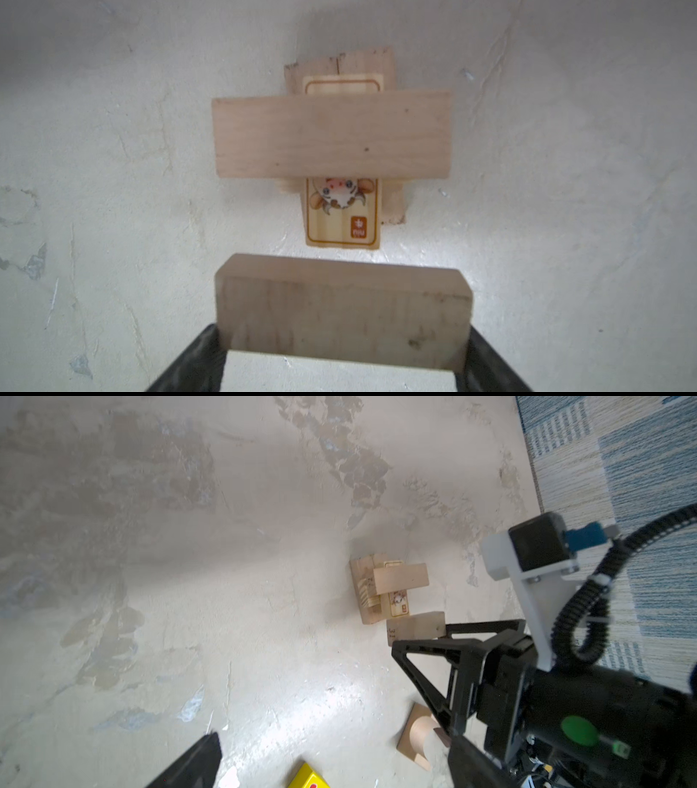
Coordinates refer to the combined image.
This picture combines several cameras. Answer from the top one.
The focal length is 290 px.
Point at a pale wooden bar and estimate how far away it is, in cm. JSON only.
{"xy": [342, 304], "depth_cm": 8.4}
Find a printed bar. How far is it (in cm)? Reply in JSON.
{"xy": [342, 216], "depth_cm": 10.7}
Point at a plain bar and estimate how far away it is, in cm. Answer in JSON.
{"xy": [332, 135], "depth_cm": 8.9}
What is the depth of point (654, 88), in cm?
12.5
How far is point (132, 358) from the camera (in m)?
0.188
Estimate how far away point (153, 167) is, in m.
0.164
